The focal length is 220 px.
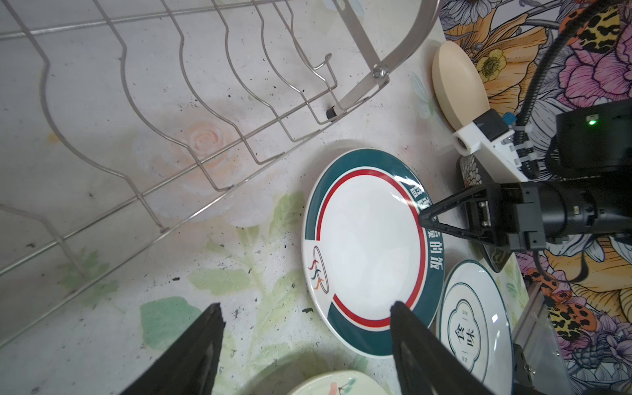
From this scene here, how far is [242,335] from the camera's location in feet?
0.56

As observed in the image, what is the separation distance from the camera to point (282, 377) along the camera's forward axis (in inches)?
7.17

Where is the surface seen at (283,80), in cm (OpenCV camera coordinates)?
(-2.6, -11.0, 23.8)

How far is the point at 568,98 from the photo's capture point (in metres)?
0.44

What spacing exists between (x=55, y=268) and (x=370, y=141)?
0.30 m

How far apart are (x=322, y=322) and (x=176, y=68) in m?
0.25

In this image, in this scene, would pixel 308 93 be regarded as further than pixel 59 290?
Yes

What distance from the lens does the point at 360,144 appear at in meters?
0.29

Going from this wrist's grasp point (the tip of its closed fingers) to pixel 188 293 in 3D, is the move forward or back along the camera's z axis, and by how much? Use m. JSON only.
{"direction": "forward", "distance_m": 0.066}

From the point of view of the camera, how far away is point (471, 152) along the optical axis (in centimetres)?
25.9

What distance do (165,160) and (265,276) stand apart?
117mm

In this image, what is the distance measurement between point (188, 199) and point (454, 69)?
54.3cm

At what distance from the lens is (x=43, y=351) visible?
12.1 cm

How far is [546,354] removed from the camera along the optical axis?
1.518 ft

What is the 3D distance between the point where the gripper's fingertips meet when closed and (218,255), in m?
0.11

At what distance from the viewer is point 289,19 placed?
262mm

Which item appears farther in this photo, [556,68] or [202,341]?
[556,68]

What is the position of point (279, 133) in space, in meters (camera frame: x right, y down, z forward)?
(-0.029, -0.053, 0.225)

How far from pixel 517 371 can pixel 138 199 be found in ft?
1.91

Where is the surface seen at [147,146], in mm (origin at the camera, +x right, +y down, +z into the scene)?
(-118, -30, 164)

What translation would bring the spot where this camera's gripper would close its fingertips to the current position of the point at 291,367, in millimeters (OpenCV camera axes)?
(-13, 89, 94)

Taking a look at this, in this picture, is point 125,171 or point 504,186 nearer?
point 125,171

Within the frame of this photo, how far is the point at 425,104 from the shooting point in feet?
1.30

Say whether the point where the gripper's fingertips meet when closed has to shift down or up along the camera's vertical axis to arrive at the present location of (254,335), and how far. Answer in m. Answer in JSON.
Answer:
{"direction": "down", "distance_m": 0.058}

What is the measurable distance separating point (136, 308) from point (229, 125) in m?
0.14

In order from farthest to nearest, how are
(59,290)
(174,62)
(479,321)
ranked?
(479,321) → (174,62) → (59,290)

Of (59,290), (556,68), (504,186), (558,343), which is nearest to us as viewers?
(59,290)
